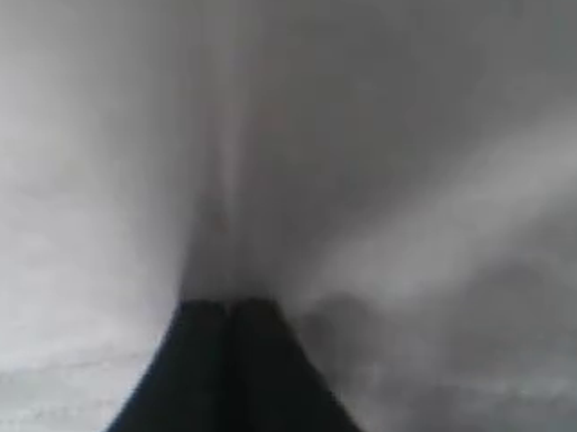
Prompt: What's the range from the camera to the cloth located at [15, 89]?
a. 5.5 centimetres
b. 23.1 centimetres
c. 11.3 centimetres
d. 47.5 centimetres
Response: c.

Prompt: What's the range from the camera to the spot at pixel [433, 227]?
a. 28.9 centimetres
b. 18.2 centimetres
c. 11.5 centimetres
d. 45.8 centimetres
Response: c.

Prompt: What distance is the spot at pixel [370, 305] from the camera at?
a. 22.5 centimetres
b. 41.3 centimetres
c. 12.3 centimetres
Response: c.

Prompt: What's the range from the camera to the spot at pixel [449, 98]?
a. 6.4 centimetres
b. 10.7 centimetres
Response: b.

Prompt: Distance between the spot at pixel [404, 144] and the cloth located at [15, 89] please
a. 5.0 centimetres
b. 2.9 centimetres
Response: a.

